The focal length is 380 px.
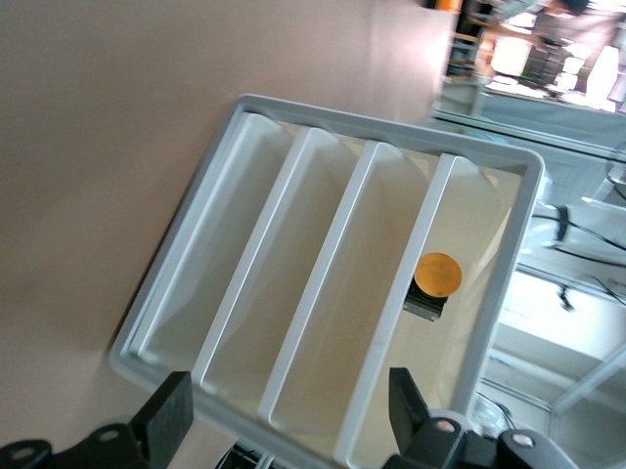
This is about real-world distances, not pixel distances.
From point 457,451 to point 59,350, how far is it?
0.312 m

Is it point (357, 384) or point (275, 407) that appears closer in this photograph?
point (357, 384)

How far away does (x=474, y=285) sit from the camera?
0.308 m

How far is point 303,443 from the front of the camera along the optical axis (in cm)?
27.7

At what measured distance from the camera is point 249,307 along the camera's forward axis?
34.5cm

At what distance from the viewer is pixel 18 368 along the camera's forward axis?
0.887ft

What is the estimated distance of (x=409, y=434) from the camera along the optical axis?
4.65 inches

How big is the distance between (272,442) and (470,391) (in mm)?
148

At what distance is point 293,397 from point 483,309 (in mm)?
159

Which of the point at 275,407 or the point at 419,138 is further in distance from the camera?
the point at 419,138

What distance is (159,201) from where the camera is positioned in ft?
1.116

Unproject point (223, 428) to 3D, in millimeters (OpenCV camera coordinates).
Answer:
(-72, 148, 293)

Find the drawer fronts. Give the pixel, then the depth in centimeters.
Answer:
(323, 293), 31.9 centimeters

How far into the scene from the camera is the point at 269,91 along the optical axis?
43.2 cm

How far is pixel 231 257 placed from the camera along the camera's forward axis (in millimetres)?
416

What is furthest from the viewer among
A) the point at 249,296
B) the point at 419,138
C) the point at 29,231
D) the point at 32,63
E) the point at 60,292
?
the point at 249,296

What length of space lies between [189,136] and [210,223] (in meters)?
0.084

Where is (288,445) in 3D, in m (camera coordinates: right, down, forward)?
(-0.021, 0.153, 0.278)

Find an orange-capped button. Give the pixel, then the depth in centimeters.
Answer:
[436,278], 30.7 centimeters
